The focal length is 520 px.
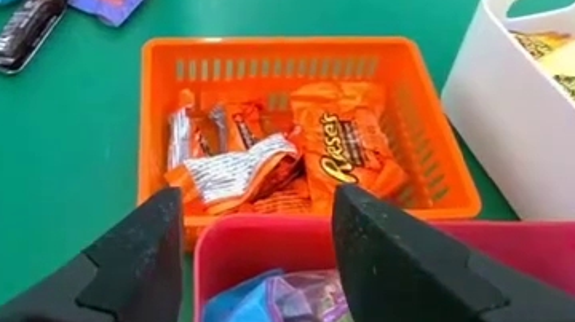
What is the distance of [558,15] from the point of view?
345mm

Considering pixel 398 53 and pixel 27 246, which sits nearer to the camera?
pixel 27 246

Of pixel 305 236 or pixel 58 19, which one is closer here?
pixel 305 236

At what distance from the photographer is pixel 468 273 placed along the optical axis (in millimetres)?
73

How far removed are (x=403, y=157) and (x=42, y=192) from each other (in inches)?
7.83

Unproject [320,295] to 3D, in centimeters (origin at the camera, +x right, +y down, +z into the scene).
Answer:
(1.2, 5.5, 22.3)

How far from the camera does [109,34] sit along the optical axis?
1.142ft

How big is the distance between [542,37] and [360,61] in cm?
12.1

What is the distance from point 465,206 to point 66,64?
0.252 m

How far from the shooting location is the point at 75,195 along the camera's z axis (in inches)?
10.89

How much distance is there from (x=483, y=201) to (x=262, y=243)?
0.154 m

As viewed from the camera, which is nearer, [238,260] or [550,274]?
[238,260]

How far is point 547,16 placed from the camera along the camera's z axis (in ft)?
1.124

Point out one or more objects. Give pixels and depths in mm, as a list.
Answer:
- red bin [527,243]: 246 mm
- orange bin [288,53]: 292 mm

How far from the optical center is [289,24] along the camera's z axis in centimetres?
38.1

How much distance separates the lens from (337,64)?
0.302m

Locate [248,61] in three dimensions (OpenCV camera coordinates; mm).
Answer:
(-23, -56, 290)

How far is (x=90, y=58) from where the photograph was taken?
1.093ft
